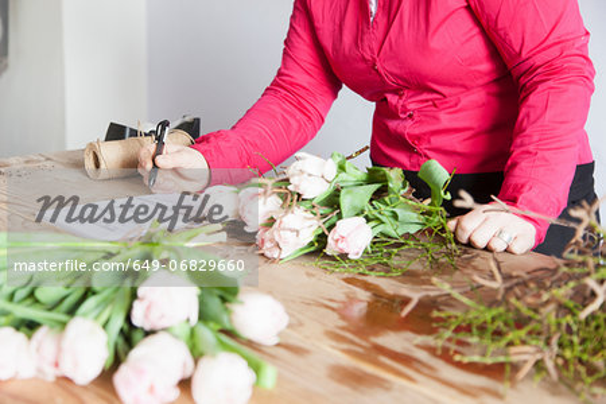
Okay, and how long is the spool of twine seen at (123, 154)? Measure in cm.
15.4
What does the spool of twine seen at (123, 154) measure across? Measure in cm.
5.0
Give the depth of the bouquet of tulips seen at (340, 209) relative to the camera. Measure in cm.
96.9
